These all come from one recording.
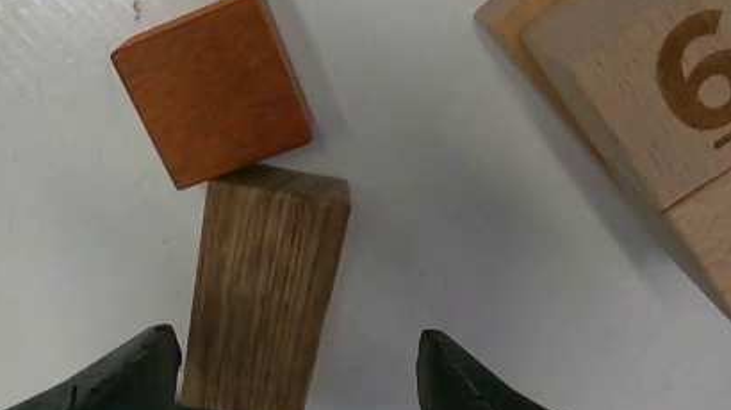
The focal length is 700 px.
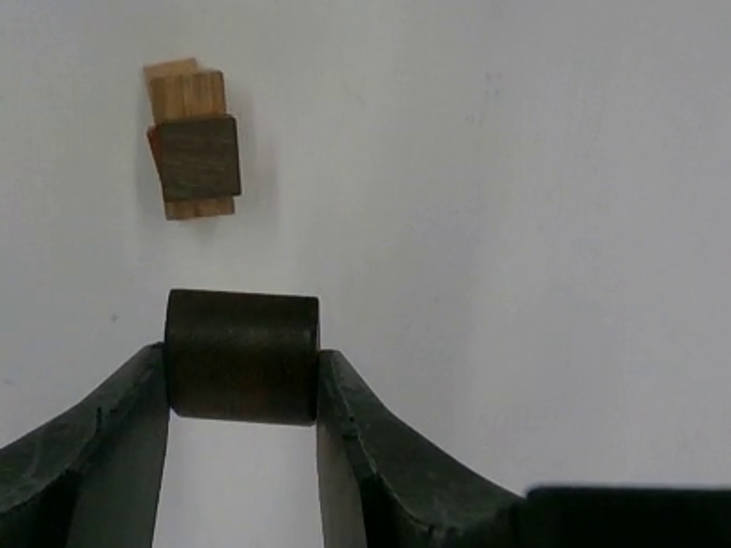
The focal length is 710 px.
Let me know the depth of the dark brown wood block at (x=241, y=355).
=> 13.9 cm
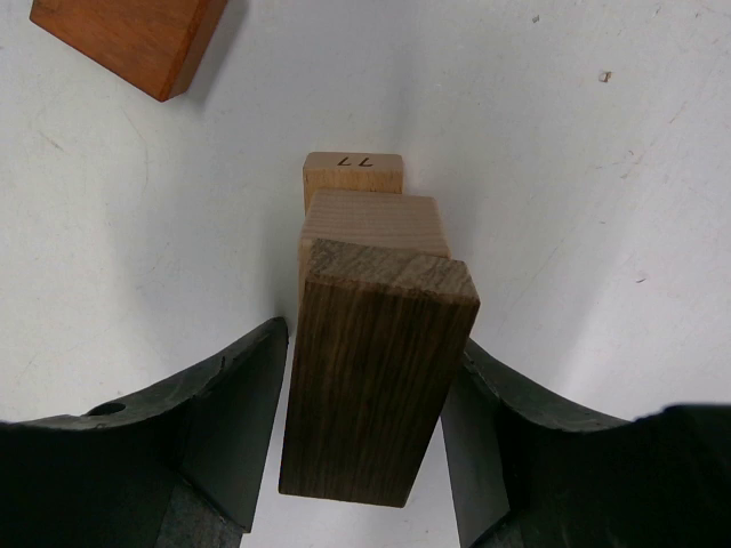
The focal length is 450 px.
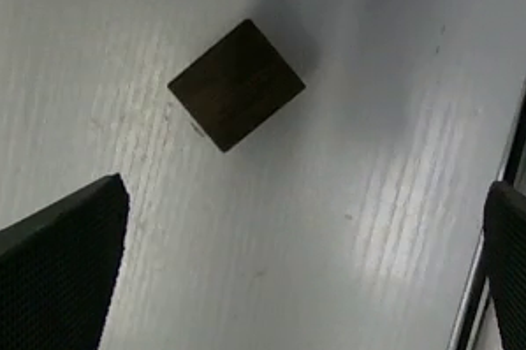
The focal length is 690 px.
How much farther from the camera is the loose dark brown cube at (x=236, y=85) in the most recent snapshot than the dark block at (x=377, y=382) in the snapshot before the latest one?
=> 14.1 cm
